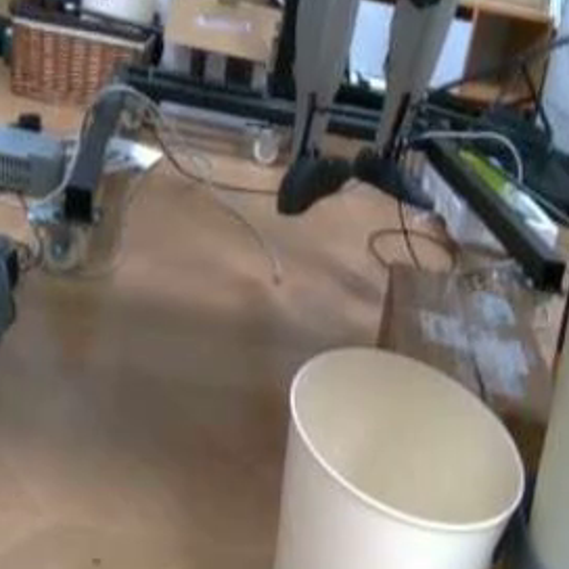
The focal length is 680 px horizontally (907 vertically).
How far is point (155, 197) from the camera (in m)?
1.718
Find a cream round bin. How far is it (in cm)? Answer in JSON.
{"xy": [404, 475], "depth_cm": 76.4}
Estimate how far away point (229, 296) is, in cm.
138.7
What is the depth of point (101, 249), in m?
1.439
